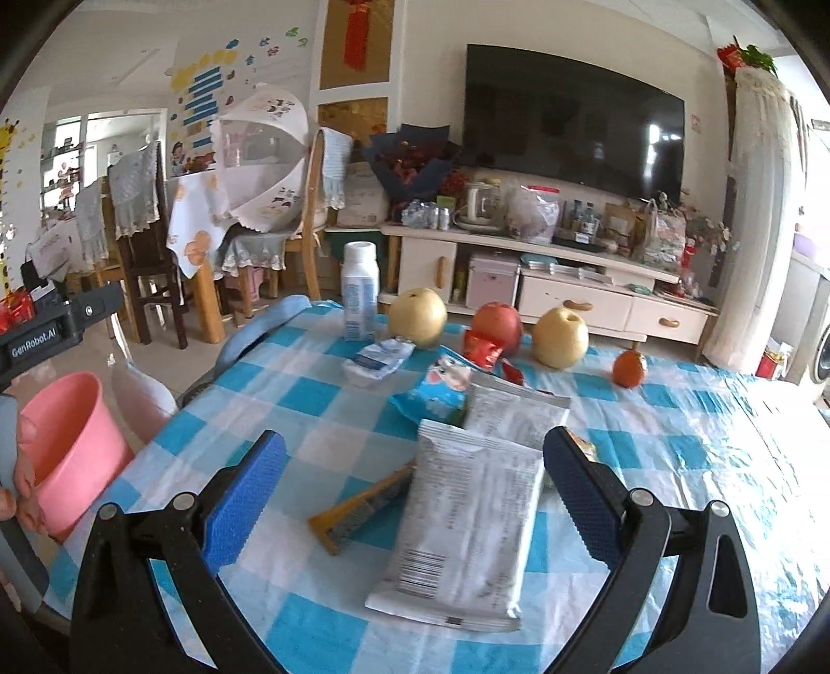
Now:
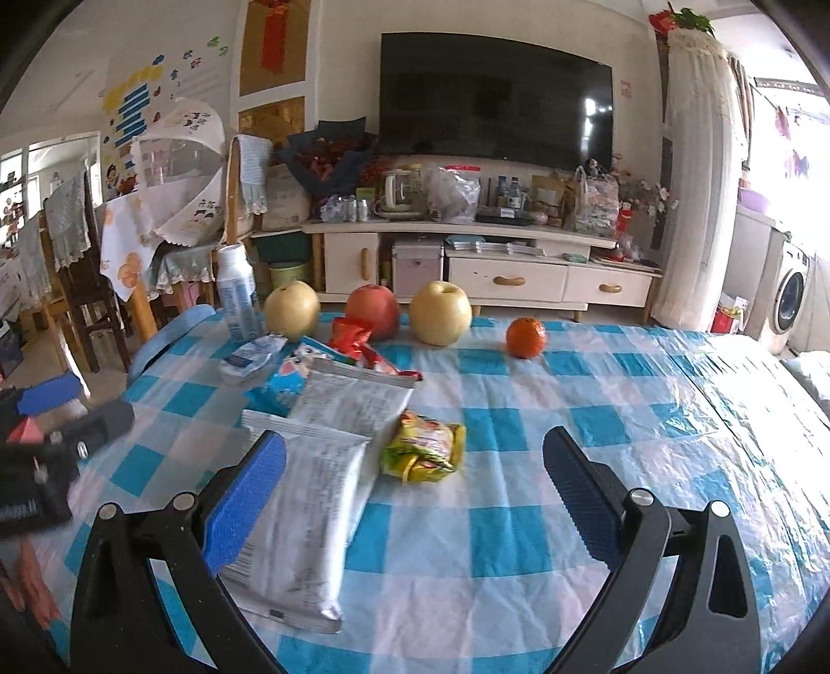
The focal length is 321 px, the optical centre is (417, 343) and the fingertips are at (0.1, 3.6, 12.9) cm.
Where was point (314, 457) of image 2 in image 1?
[505, 468]
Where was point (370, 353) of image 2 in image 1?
[513, 371]
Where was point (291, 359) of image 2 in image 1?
[436, 368]
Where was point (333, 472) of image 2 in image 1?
[524, 482]
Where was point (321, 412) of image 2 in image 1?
[496, 426]
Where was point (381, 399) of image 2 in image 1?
[546, 417]
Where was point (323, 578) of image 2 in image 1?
[513, 580]
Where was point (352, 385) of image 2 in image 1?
[518, 402]
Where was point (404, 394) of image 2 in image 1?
[563, 414]
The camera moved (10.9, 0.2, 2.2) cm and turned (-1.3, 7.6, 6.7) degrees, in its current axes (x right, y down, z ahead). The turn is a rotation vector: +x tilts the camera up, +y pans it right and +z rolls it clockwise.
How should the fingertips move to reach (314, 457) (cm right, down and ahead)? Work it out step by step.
Match in image 1: (505, 468)
Lens distortion: too large to triangulate
Depth: about 18.8 cm
Right of the camera: about -6.6 cm
Down from the camera: about 7.3 cm
From the fingertips = (right, down, depth) - fingertips = (-6.6, 7.3, 18.8) - (0.1, 3.6, 12.9) = (-6.7, 3.7, 5.9) cm
Between the fingers? no
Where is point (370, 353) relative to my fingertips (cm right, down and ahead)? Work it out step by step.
Match in image 1: (513, 371)
Lens distortion: small
With the camera's turn undone = (513, 371) rotated by (1.3, -7.6, -6.7) degrees = (470, 354)
Disparity in x = 470 - 370 = 100 px
Pixels from centre = 470 - 417 = 53 px
Depth = (focal length * move right - pixels from centre * move ahead) / disparity = (321 * 10.9 - 53 * 2.2) / 100 = (3498.9 - 116.6) / 100 = 3382.3 / 100 = 33.8 cm
Right of the camera = (x - centre x) * depth / focal length = (370 - 417) * 33.8 / 321 = -4.9 cm
Down from the camera = (y - centre y) * depth / focal length = (353 - 343) * 33.8 / 321 = 1.1 cm
From the fingertips = (right, down, depth) - fingertips = (-4.9, 1.1, 33.8) - (0.1, 3.6, 12.9) = (-5.0, -2.5, 20.9) cm
Between the fingers? no
